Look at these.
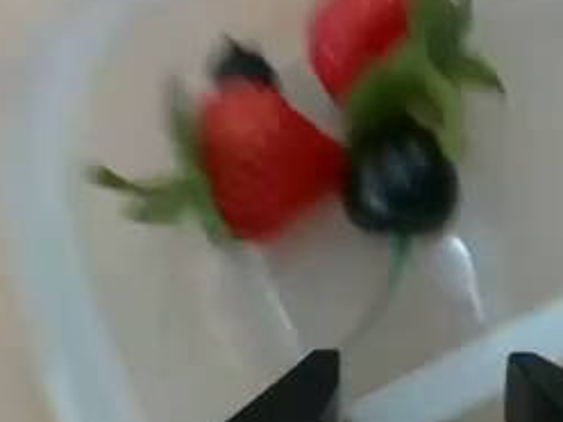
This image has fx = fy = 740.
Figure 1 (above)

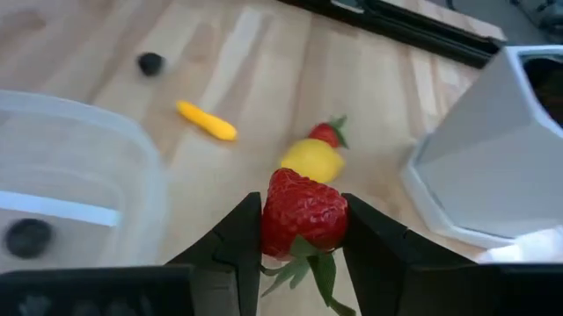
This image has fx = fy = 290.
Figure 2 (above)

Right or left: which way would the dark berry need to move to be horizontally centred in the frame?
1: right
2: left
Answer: 1: right
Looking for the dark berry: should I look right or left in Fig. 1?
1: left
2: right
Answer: 2: right
